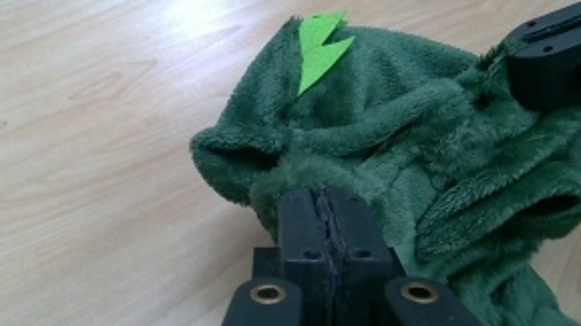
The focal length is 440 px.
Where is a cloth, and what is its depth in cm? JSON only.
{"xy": [473, 170], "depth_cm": 14.5}
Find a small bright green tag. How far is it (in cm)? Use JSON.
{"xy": [322, 55], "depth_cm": 16.1}
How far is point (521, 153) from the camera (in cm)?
14.2
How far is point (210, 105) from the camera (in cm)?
27.6
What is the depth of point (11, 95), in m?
0.263
